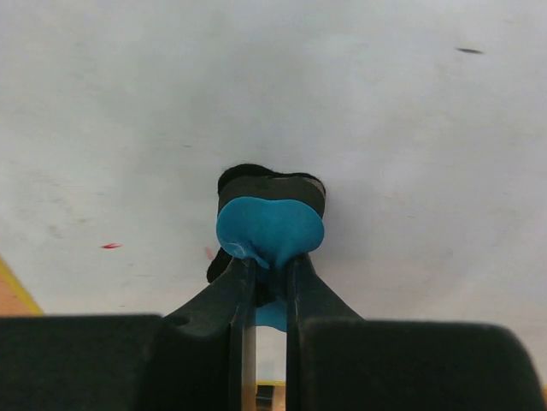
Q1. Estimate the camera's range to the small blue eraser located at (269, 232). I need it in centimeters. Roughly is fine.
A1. 12 cm.

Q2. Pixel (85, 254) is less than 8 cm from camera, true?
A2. No.

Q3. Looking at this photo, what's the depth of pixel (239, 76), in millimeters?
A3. 103 mm.

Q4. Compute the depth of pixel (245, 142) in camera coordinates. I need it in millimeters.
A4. 118 mm.

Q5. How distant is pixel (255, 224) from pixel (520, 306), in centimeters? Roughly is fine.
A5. 16 cm.

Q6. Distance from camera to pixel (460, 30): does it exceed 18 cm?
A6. No.

